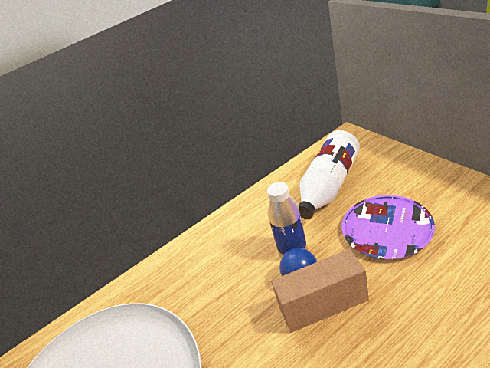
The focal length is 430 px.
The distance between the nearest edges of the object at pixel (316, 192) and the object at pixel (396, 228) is 3.2 cm.
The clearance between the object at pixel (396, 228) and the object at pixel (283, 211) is 5.9 cm.
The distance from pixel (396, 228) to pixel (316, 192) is 13.6 cm.
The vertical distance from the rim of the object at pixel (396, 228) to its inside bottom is 0.9 cm.
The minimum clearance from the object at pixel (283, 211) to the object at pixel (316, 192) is 3.1 cm.
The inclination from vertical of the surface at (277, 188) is 90°.
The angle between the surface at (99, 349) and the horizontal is 0°.
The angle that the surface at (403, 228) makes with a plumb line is 90°.
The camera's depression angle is 37°.
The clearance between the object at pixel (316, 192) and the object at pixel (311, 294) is 12.0 cm.
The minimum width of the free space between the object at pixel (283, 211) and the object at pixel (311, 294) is 6.9 cm.
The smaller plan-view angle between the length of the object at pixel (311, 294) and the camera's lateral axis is 17°.
